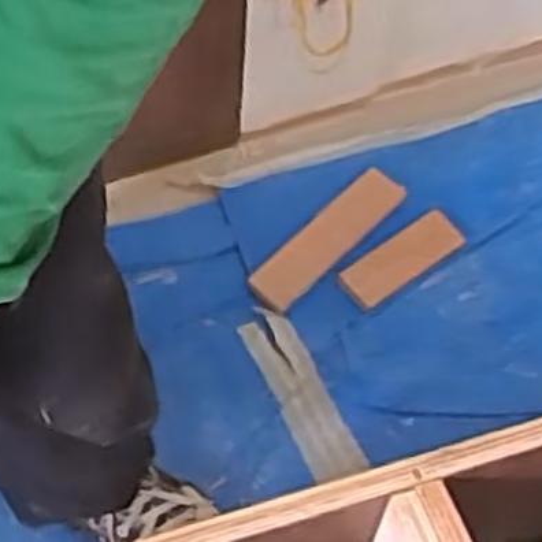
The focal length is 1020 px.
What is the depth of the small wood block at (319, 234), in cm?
120.6
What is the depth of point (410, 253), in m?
1.171
